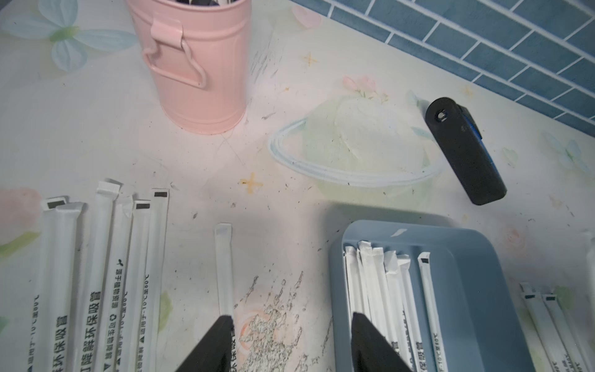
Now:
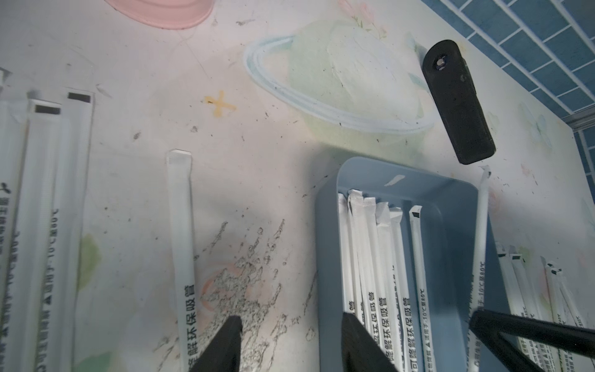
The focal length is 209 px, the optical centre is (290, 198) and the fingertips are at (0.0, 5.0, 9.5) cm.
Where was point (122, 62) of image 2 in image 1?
[186, 164]
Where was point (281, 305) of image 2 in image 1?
[302, 346]
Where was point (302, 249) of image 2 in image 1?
[319, 297]
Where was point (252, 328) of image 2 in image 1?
[278, 366]
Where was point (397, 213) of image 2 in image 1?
[405, 260]
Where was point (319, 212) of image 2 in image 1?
[332, 264]
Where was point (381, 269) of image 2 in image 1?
[392, 314]
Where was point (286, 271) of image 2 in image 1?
[306, 316]
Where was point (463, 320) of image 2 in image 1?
[485, 365]
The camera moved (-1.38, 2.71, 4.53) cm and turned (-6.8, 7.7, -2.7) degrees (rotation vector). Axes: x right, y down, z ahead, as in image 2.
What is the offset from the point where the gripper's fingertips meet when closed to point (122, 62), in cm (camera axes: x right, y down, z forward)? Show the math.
In image 1: (186, 164)
Lens distortion: small, but non-square pixels can throw off triangulation
Estimated depth ≈ 14.6 cm
Right of the camera ≈ -11.8 cm
Down from the camera ≈ -8.9 cm
Offset = (right, down, depth) − fingertips = (-11.8, -8.9, 14.6) − (0.0, 5.0, 9.5) = (-11.8, -13.9, 5.1) cm
Between the fingers? no
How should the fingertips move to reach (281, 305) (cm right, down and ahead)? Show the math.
In image 1: (302, 346)
Lens distortion: small
With the camera's turn undone = (302, 346) rotated by (6.8, -7.7, 2.7) degrees = (268, 312)
Parallax in x = 268 − 281 = -13 px
Pixels from centre = 268 − 290 = -22 px
Depth = (focal length × move right − pixels from centre × move ahead) / parallax = (209 × (-1.38) − (-22) × 4.53) / (-13) = (-288.42 − (-99.66)) / (-13) = -188.76 / (-13) = 14.5 cm
Right of the camera ≈ -0.6 cm
Down from the camera ≈ 6.9 cm
Offset = (right, down, depth) − fingertips = (-0.6, 6.9, 14.5) − (0.0, 5.0, 9.5) = (-0.6, 1.9, 5.0) cm
Between the fingers? no
